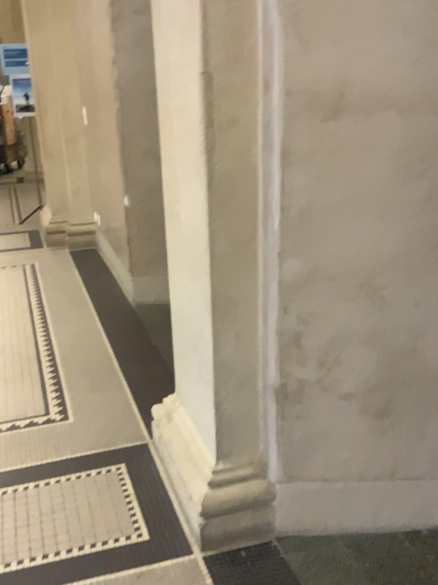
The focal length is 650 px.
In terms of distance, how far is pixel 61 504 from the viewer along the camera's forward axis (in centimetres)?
239

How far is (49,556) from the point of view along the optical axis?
2.12 m

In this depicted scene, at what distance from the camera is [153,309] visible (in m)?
4.38

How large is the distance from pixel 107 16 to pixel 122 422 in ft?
8.15

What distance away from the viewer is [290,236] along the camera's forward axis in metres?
1.89

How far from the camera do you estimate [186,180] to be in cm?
201

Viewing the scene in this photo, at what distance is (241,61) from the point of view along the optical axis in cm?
179

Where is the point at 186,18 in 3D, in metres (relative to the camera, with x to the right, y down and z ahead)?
(-0.09, -0.76, 1.83)

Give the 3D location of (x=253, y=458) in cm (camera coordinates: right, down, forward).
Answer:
(12, 56, 217)

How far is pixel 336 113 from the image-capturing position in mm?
1777

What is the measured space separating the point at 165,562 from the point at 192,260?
3.24 feet

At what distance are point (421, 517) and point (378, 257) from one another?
947 mm

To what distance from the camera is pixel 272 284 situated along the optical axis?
1.94 metres

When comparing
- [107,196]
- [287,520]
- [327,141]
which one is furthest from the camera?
[107,196]

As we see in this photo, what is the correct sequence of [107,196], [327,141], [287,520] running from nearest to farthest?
[327,141]
[287,520]
[107,196]

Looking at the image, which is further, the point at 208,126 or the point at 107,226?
the point at 107,226

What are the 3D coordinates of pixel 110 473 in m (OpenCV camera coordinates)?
(-0.43, 0.73, 2.57)

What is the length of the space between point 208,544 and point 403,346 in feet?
2.96

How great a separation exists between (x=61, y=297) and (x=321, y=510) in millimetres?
3037

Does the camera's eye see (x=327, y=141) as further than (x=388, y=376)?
No

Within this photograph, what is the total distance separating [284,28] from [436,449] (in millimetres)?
1377

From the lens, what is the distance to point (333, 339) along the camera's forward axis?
1.99 meters

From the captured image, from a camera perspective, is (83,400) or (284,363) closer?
(284,363)
